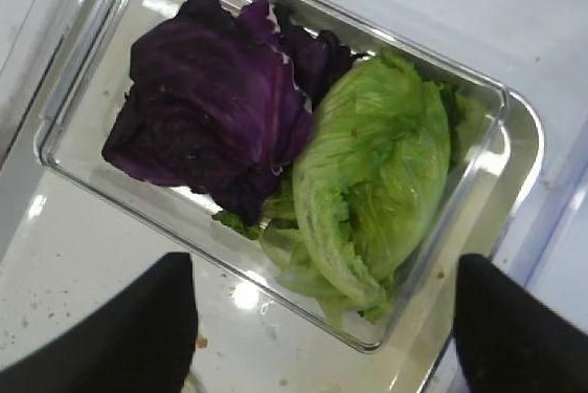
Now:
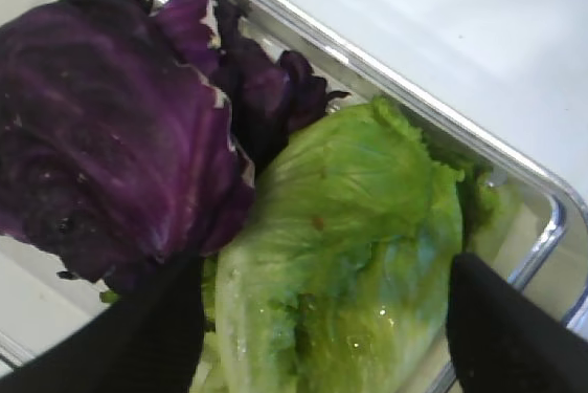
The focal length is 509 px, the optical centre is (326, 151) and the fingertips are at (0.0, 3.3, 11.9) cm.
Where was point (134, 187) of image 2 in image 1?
[239, 119]
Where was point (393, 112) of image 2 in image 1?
[395, 55]
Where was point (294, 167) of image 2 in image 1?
[336, 100]
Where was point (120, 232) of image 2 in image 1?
[231, 153]
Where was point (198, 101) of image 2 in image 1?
[272, 62]
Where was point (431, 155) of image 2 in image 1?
[422, 78]
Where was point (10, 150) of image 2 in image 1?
[154, 112]
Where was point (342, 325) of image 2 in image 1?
[378, 201]
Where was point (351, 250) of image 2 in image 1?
[378, 146]
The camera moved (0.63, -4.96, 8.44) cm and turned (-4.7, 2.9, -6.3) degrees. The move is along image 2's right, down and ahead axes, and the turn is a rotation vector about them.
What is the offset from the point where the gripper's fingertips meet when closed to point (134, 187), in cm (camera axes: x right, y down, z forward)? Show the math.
Same point in image 1: (239, 119)
Lens distortion: small
Without the rotation = (239, 119) rotated by (4.7, -2.9, 6.3) degrees = (218, 65)
Disparity in y = 65 − 187 = -122 px
Pixels from centre = 65 − 151 = -86 px
Depth = (focal length × move down − pixels from centre × move ahead) / disparity = (509 × (-4.96) − (-86) × 8.44) / (-122) = (-2524.64 − (-725.84)) / (-122) = -1798.8 / (-122) = 14.7 cm
Right of the camera = (x − centre x) × depth / focal length = (134 − 326) × 14.7 / 509 = -5.5 cm
Down from the camera = (y − centre y) × depth / focal length = (187 − 151) × 14.7 / 509 = 1.0 cm
Offset = (right, down, depth) − fingertips = (-5.5, 1.0, 14.7) − (0.0, 3.3, 11.9) = (-5.5, -2.3, 2.8) cm
Between the fingers? no
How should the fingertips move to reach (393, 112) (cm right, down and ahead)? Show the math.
Same point in image 1: (395, 55)
Lens distortion: small
Without the rotation = (395, 55) rotated by (4.7, -2.9, 6.3) degrees = (383, 19)
Disparity in y = 19 − 112 = -93 px
Pixels from centre = 19 − 151 = -132 px
Depth = (focal length × move down − pixels from centre × move ahead) / disparity = (509 × (-4.96) − (-132) × 8.44) / (-93) = (-2524.64 − (-1114.08)) / (-93) = -1410.56 / (-93) = 15.2 cm
Right of the camera = (x − centre x) × depth / focal length = (393 − 326) × 15.2 / 509 = 2.0 cm
Down from the camera = (y − centre y) × depth / focal length = (112 − 151) × 15.2 / 509 = -1.2 cm
Offset = (right, down, depth) − fingertips = (2.0, -1.2, 15.2) − (0.0, 3.3, 11.9) = (2.0, -4.5, 3.3) cm
Between the fingers? no
